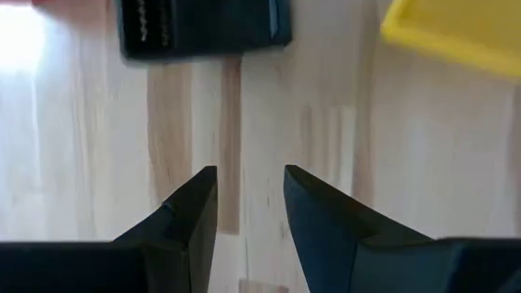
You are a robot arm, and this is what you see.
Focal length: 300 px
### Straight-line distance, gripper fingertips to the yellow basket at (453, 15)?
7.7 in.

